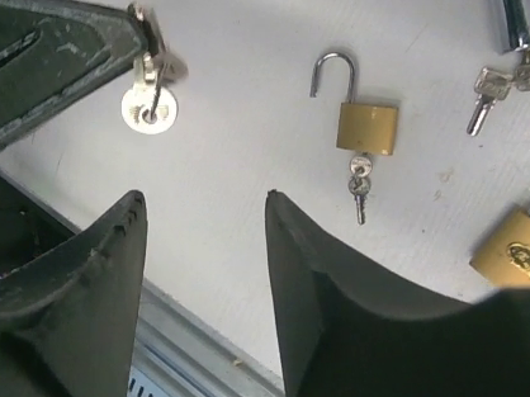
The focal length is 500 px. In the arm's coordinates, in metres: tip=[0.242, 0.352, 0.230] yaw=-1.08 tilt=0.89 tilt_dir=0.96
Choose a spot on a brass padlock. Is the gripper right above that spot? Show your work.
Brass padlock: pixel (523, 254)
Spot straight below the gripper: (358, 139)
Gap right in the picture ≈ 0.098 m
Gap up in the picture ≈ -0.061 m
Picture right, in the arm's axes = (cos(yaw), sin(yaw)) = (cos(-1.08), sin(-1.08)) = (0.471, -0.882)
Picture up, in the arm's axes = (-sin(yaw), cos(yaw)) = (0.882, 0.471)
Move = gap right × picture right + gap up × picture up = 0.098 × (0.471, -0.882) + (-0.061) × (0.882, 0.471) = (-0.008, -0.115) m
New position = tip + move = (0.242, 0.352) + (-0.008, -0.115) = (0.234, 0.237) m
Distance to move = √((-0.008)² + (-0.115)²) = 0.115 m
Lined up (within 0.02 m)? 0.115 ≥ 0.02, so no
